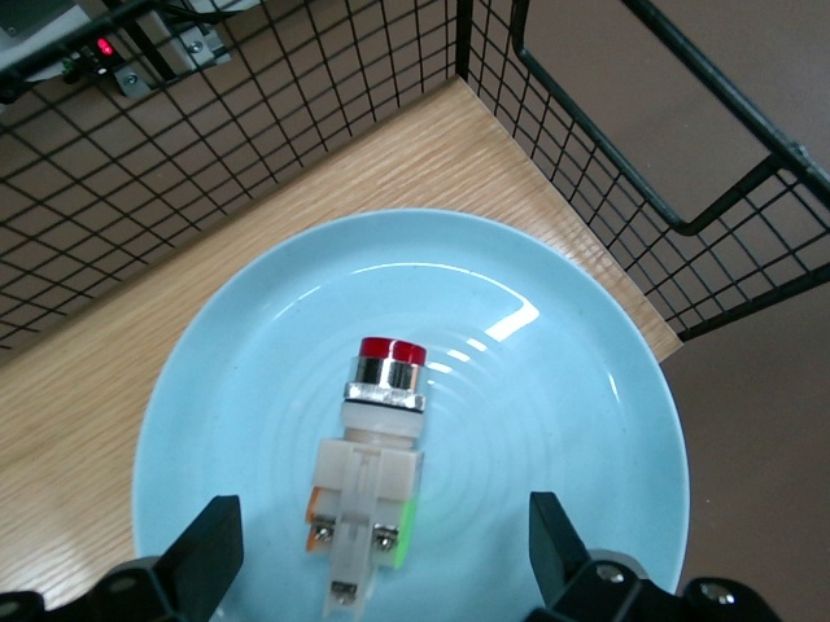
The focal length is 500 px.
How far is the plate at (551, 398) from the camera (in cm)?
17.5
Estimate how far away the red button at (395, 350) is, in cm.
17.2
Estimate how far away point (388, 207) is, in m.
0.210
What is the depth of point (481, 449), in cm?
18.5
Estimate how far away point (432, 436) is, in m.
0.183
